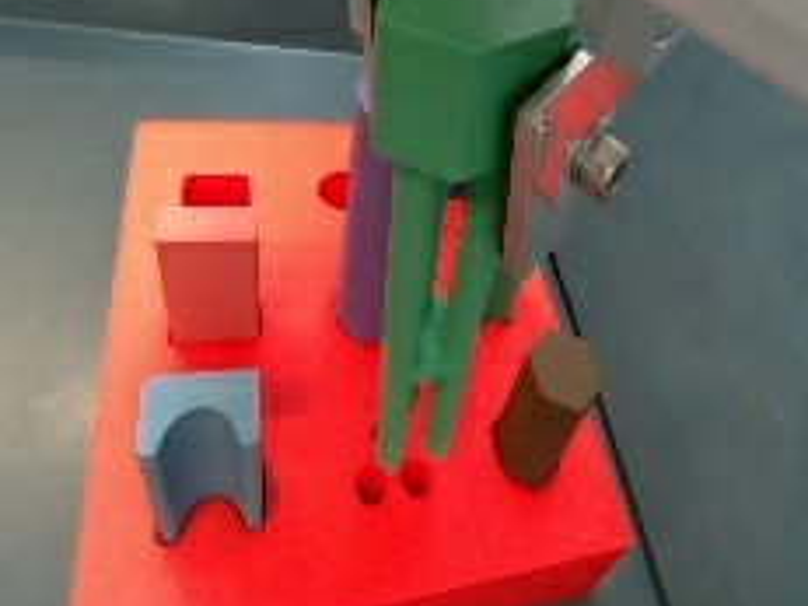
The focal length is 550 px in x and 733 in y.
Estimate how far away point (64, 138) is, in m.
0.37
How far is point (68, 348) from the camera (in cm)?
29.3
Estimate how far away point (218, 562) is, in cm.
20.9
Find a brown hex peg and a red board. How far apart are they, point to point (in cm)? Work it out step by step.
Brown hex peg: at (557, 380), depth ≈ 22.5 cm
Red board: at (330, 576), depth ≈ 21.5 cm
Difference across the image ≈ 10.8 cm
Depth difference = 22.5 - 21.5 = 1.0 cm
Straight-line distance = √(difference across the image² + depth difference²) = √(10.8² + 1.0²) = 10.8 cm
